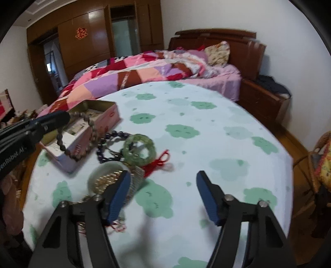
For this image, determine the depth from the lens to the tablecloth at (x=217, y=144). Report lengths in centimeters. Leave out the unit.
22
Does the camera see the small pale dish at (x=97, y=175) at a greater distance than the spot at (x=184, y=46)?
no
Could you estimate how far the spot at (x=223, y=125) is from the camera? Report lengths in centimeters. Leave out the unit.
26
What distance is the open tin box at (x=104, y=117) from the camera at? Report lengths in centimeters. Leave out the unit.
26
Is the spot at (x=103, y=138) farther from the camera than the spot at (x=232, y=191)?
yes
